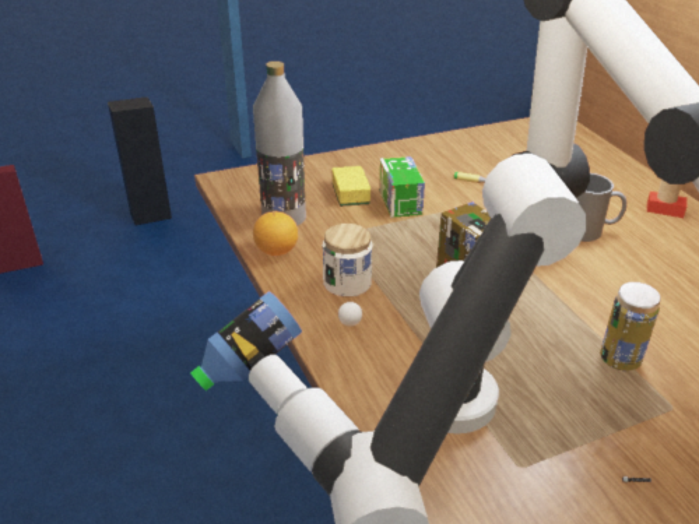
Q1. Could you estimate how far the jar at (347, 260) is from the camera?
A1. 128 cm

Q2. How far back from the lens is the box at (401, 186)?
A2. 152 cm

Q3. distance from camera to the bottle at (253, 329)?
A3. 97 cm

Q4. So how far away from us is the spot at pixel (316, 428) in this picture?
A4. 86 cm

Q5. For the log: distance between the box at (401, 186) and the sponge at (351, 186)?
A5. 12 cm

